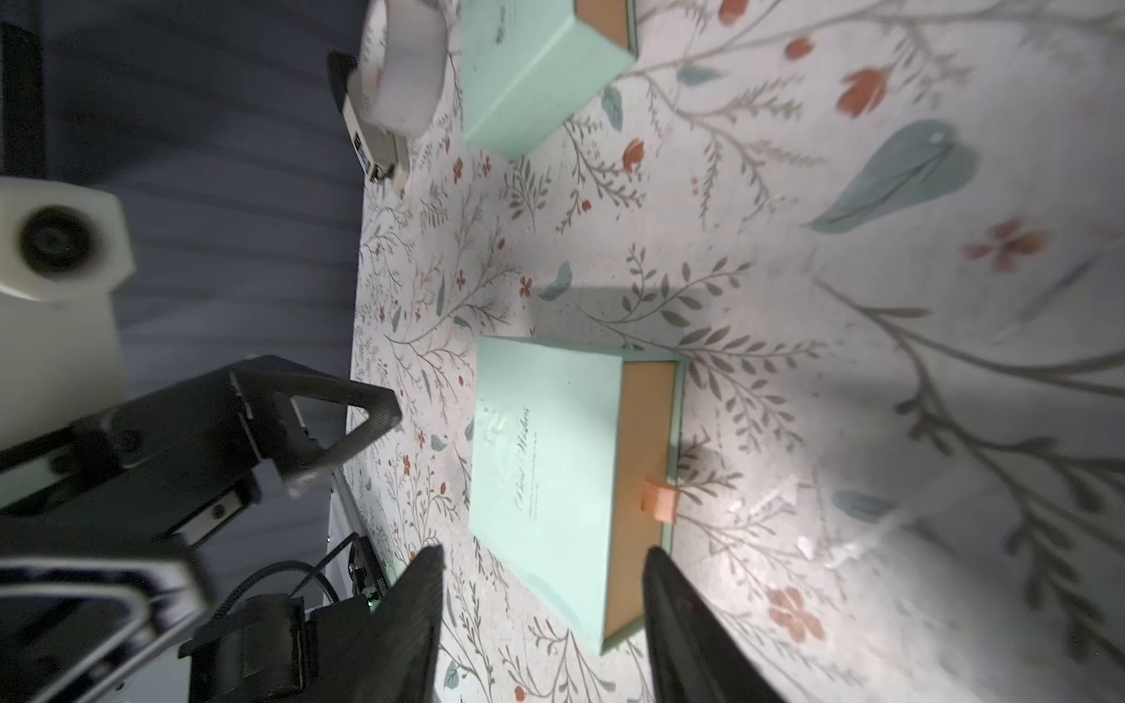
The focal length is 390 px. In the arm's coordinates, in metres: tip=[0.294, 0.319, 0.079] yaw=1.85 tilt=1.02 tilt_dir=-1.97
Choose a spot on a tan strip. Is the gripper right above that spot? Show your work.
Tan strip: at (646, 437)
Spot straight below the gripper: (703, 515)
Error right in the image ~ -0.008 m
Error up in the image ~ 0.025 m
Image right, in the arm's axes = (cos(yaw), sin(yaw)) = (cos(1.85), sin(1.85)) = (-0.276, 0.961)
Image up, in the arm's axes = (-sin(yaw), cos(yaw)) = (-0.961, -0.276)
Move = error right * image right + error up * image up = -0.008 * (-0.276, 0.961) + 0.025 * (-0.961, -0.276) = (-0.022, -0.015) m
Target = tip + move = (0.294, 0.319) + (-0.022, -0.015) = (0.272, 0.304) m
Length of the move = sqrt((-0.022)**2 + (-0.015)**2) = 0.027 m
Lined up (within 0.02 m)? 0.027 >= 0.02, so no
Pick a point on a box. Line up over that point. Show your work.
Box: at (542, 463)
Spot straight below the gripper: (703, 515)
Error right in the image ~ -0.044 m
Error up in the image ~ 0.015 m
Image right, in the arm's axes = (cos(yaw), sin(yaw)) = (cos(1.85), sin(1.85)) = (-0.276, 0.961)
Image up, in the arm's axes = (-sin(yaw), cos(yaw)) = (-0.961, -0.276)
Move = error right * image right + error up * image up = -0.044 * (-0.276, 0.961) + 0.015 * (-0.961, -0.276) = (-0.002, -0.046) m
Target = tip + move = (0.294, 0.319) + (-0.002, -0.046) = (0.292, 0.273) m
Length of the move = sqrt((-0.002)**2 + (-0.046)**2) = 0.046 m
Already lined up (within 0.02 m)? 0.046 >= 0.02, so no
